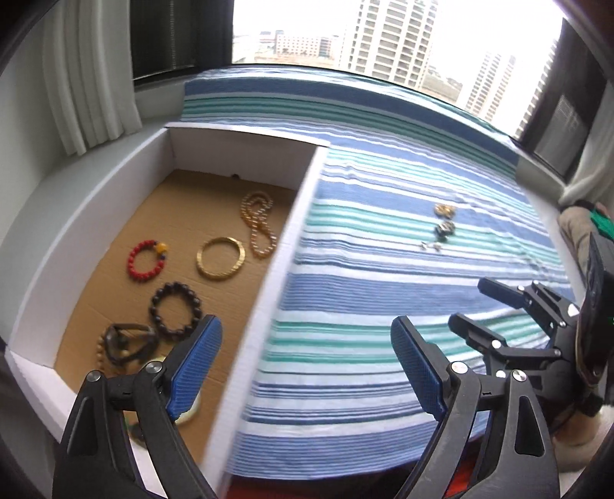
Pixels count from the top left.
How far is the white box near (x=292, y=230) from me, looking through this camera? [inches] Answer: approximately 8.2 inches
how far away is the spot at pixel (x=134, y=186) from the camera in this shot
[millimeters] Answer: approximately 304 millimeters
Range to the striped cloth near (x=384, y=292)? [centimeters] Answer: approximately 29.7 centimeters
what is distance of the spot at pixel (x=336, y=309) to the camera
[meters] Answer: approximately 0.274 meters
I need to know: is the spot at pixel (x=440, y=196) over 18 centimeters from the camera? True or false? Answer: true
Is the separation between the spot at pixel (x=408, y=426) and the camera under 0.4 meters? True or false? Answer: true
